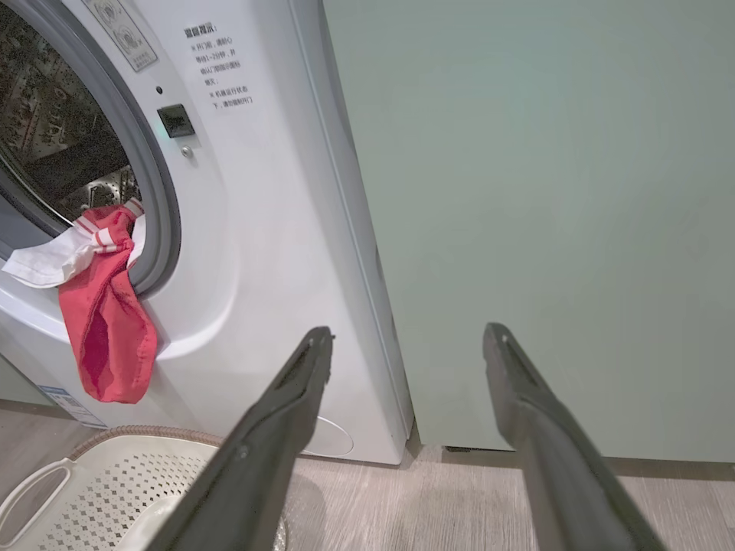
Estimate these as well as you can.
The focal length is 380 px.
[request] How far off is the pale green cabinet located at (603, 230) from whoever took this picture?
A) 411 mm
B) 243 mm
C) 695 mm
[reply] B) 243 mm
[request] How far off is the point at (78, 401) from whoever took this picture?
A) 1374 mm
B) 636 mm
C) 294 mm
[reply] B) 636 mm
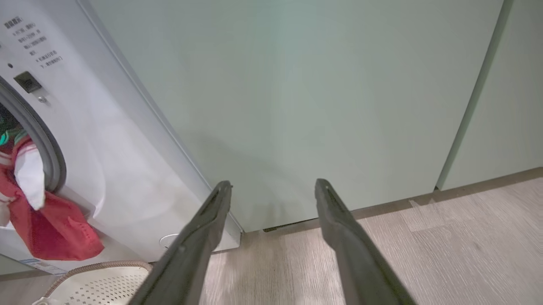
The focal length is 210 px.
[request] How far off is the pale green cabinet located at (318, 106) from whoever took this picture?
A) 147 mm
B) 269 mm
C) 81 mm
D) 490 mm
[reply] B) 269 mm
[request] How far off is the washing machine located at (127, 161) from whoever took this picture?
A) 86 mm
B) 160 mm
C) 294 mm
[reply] C) 294 mm
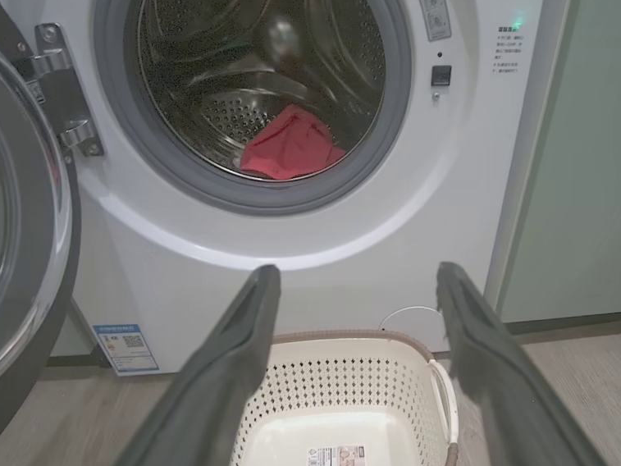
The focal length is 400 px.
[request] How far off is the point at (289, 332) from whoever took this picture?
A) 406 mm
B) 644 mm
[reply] B) 644 mm
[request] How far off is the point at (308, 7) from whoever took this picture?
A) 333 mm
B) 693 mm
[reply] B) 693 mm
